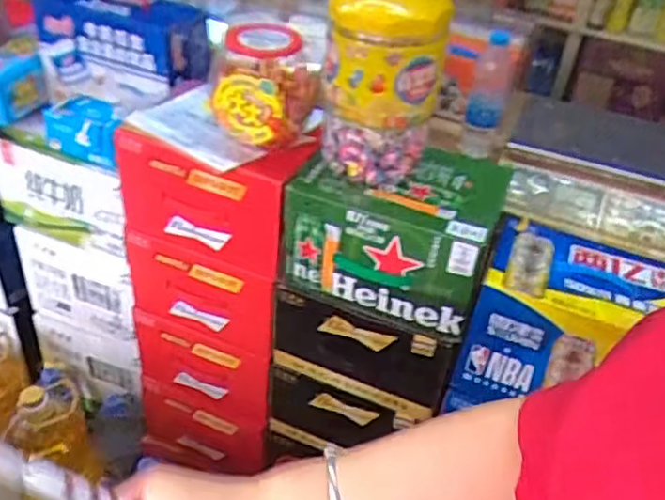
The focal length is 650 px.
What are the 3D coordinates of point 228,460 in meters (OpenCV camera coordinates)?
(-0.200, 0.406, 1.261)

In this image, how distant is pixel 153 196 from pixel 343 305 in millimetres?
336

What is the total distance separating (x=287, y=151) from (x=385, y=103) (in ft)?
0.59

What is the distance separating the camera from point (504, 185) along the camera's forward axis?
0.99m

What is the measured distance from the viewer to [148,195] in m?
1.01

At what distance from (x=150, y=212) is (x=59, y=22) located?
1.515ft

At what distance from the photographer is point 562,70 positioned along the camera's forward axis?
8.199ft

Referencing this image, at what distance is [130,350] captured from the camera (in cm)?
136.0

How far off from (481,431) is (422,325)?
1.573ft

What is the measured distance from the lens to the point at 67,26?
1.20 metres

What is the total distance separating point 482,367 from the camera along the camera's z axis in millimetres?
927

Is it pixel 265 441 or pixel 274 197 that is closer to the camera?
pixel 274 197

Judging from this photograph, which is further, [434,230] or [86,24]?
[86,24]

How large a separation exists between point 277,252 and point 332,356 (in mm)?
184

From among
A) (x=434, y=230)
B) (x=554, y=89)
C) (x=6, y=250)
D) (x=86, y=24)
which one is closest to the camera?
(x=434, y=230)

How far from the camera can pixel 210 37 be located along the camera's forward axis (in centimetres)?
125.0

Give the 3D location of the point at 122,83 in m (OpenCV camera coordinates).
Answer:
(-0.377, -0.300, 1.177)

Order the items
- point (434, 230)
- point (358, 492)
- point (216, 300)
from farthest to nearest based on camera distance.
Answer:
point (216, 300) → point (434, 230) → point (358, 492)

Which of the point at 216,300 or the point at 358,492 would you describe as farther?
the point at 216,300

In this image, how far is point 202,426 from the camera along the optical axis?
1250 mm

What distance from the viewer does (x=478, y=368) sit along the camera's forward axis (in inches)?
36.63

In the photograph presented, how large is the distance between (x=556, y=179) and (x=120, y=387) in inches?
39.72

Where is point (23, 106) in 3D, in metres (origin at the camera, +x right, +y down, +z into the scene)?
(-0.565, -0.262, 1.195)
